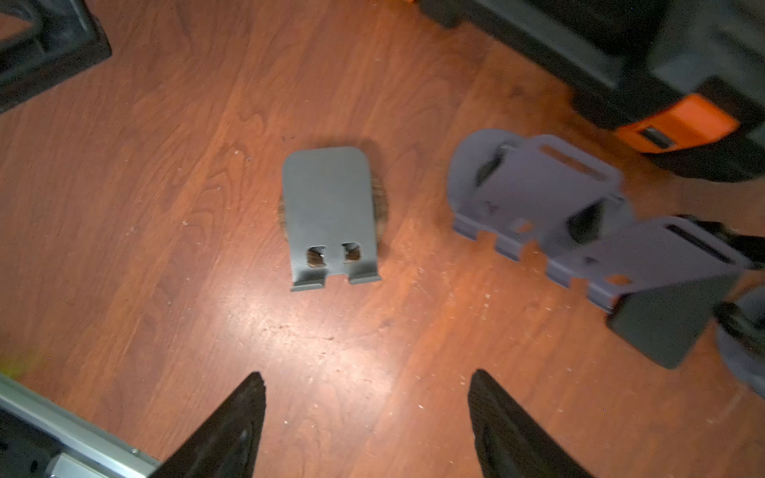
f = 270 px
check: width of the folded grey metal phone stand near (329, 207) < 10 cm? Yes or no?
yes
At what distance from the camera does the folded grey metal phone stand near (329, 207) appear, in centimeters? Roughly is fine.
About 21 cm from the camera.
